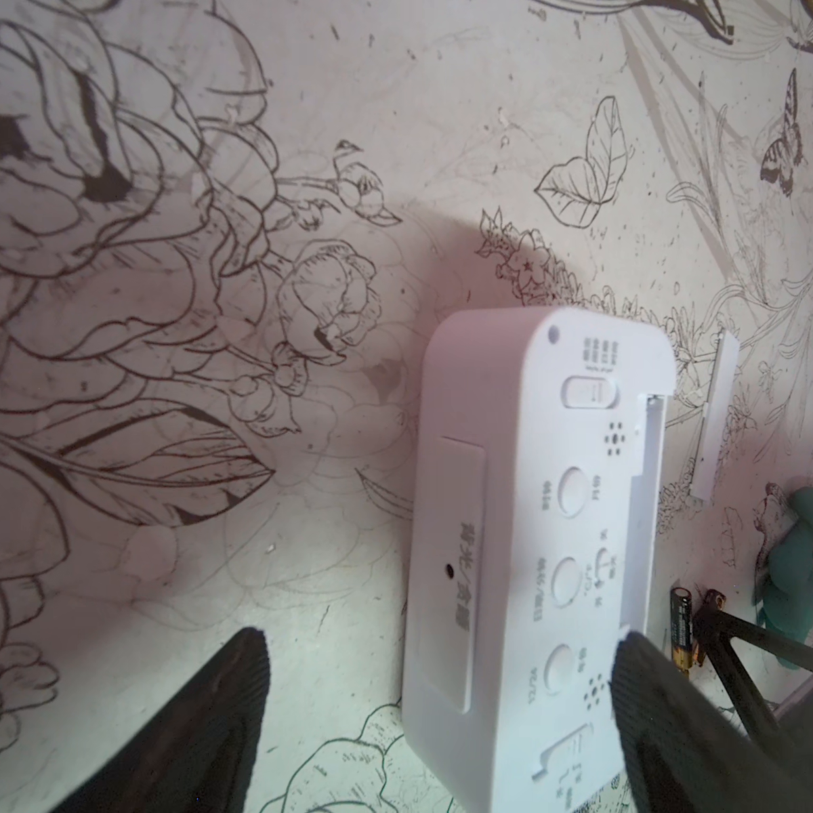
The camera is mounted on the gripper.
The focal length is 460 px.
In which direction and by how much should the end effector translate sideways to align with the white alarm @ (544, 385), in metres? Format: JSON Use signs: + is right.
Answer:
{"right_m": 0.025}
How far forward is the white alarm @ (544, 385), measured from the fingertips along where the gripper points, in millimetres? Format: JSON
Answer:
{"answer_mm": 38}
